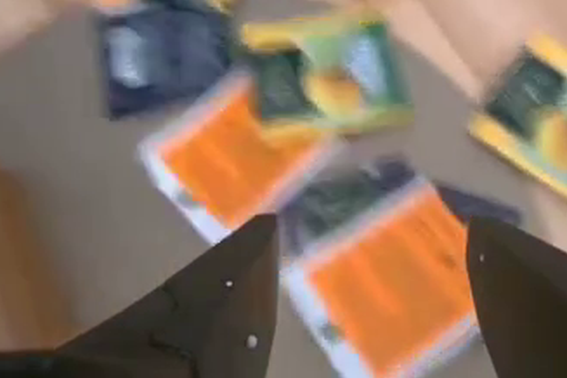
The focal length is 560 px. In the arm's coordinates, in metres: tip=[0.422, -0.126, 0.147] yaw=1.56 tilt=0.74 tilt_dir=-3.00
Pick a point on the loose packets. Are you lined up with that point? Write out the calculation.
Loose packets: pixel (373, 330)
Where the gripper would land, going straight down: (395, 302)
Offset right in the image ≈ -0.009 m
Offset up in the image ≈ -0.011 m
Image right, in the arm's axes = (cos(yaw), sin(yaw)) = (cos(1.56), sin(1.56)) = (0.011, 1.000)
Image up, in the arm's axes = (-sin(yaw), cos(yaw)) = (-1.000, 0.011)
Move = offset right * image right + offset up * image up = -0.009 * (0.011, 1.000) + (-0.011) * (-1.000, 0.011) = (0.011, -0.009) m
Goal = tip + move = (0.422, -0.126) + (0.011, -0.009) = (0.433, -0.135) m
Distance to move = sqrt(0.011^2 + (-0.009)^2) = 0.014 m
Lined up (within 0.02 m)? 0.014 < 0.02, so yes
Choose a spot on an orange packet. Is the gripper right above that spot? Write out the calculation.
Orange packet: pixel (382, 281)
Where the gripper would land, going straight down: (395, 302)
Offset right in the image ≈ -0.005 m
Offset up in the image ≈ 0.009 m
Image right, in the arm's axes = (cos(yaw), sin(yaw)) = (cos(1.56), sin(1.56)) = (0.011, 1.000)
Image up, in the arm's axes = (-sin(yaw), cos(yaw)) = (-1.000, 0.011)
Move = offset right * image right + offset up * image up = -0.005 * (0.011, 1.000) + 0.009 * (-1.000, 0.011) = (-0.009, -0.005) m
Goal = tip + move = (0.422, -0.126) + (-0.009, -0.005) = (0.413, -0.131) m
Distance to move = sqrt((-0.009)^2 + (-0.005)^2) = 0.010 m
Lined up (within 0.02 m)? 0.010 < 0.02, so yes
